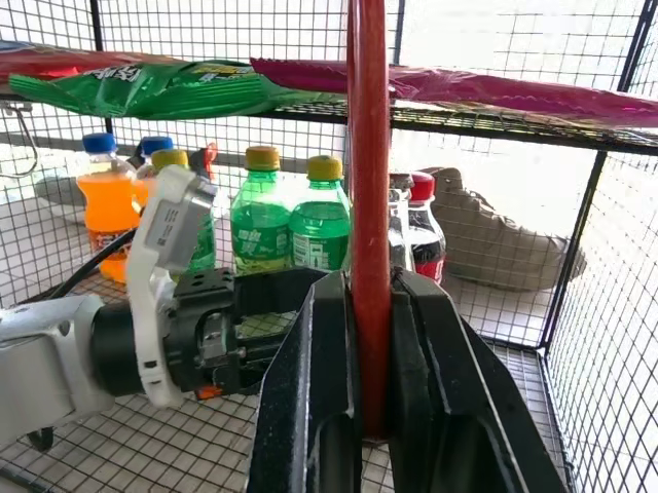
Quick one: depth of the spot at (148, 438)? Looks like 0.253 metres.
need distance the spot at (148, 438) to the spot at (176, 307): About 0.117 metres apart.
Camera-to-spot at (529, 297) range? The spot at (529, 297) sits about 0.438 metres away.
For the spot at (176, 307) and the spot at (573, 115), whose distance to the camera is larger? Probably the spot at (176, 307).
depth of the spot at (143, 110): Close to 0.162 metres.
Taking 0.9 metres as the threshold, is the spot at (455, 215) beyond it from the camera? no
